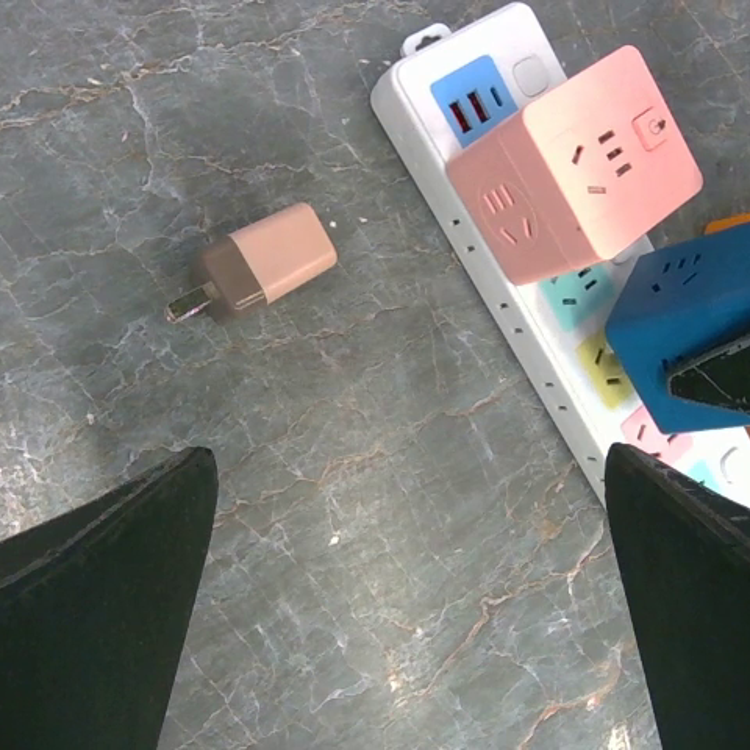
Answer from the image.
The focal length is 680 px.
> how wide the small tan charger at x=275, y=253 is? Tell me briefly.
Around 2.7 cm, I'd say.
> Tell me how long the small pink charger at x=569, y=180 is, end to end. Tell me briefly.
About 8.0 cm, I think.
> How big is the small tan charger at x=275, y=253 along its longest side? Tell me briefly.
My estimate is 6.9 cm.
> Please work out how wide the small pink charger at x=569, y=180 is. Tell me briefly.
Probably around 5.7 cm.
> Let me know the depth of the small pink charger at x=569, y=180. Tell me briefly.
The depth is 22.5 cm.
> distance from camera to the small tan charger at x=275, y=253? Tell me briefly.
Roughly 23.3 cm.
